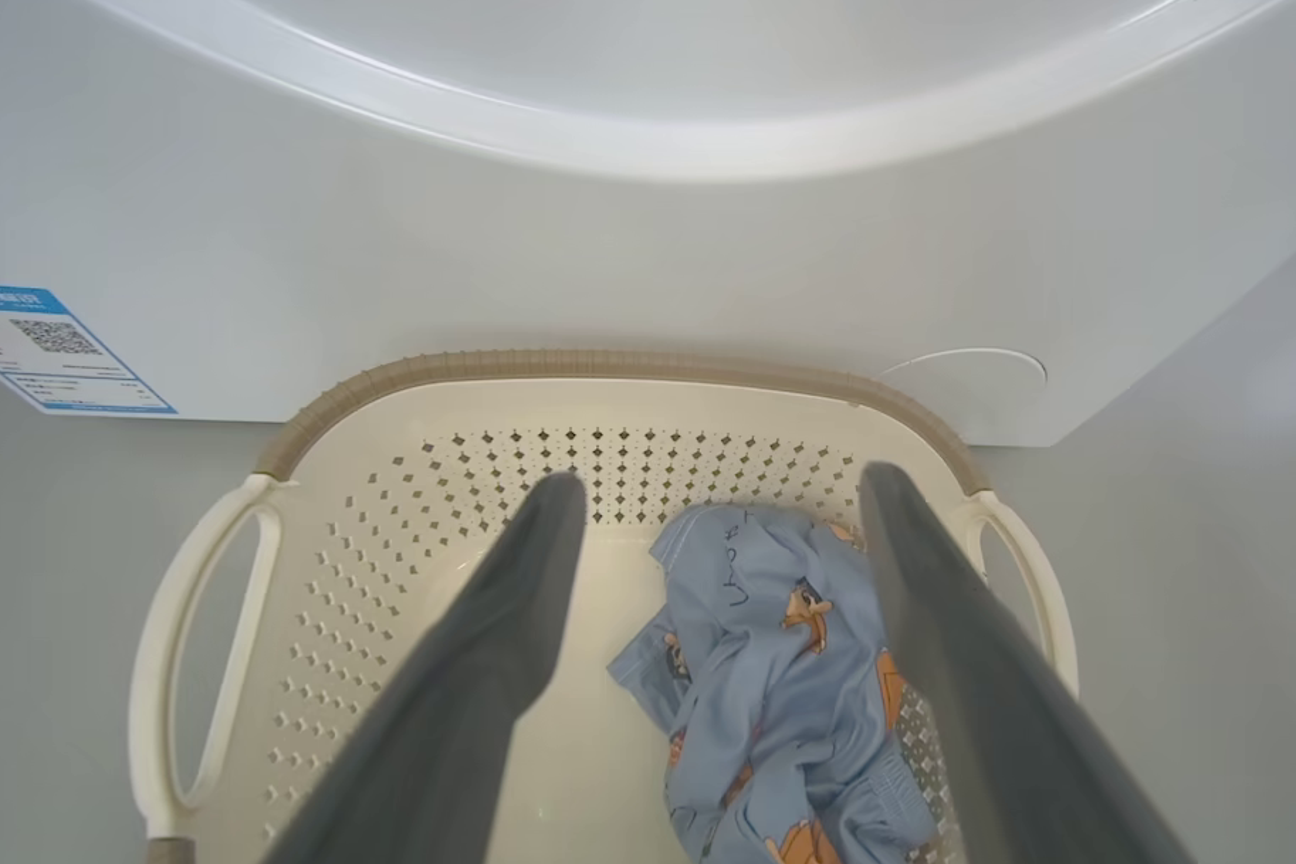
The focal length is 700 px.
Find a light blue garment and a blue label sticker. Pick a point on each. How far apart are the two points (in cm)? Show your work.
Light blue garment: at (772, 701), depth ≈ 29.0 cm
Blue label sticker: at (9, 322), depth ≈ 27.0 cm
Offset in the image plane ≈ 34.6 cm
Depth offset = 29.0 - 27.0 = 2.0 cm
Total distance = sqrt(offset in the image plane^2 + depth offset^2) = sqrt(34.6^2 + 2.0^2) = 34.7 cm
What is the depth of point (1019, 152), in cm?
23.4
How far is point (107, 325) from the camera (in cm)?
27.6
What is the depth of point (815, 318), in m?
0.308
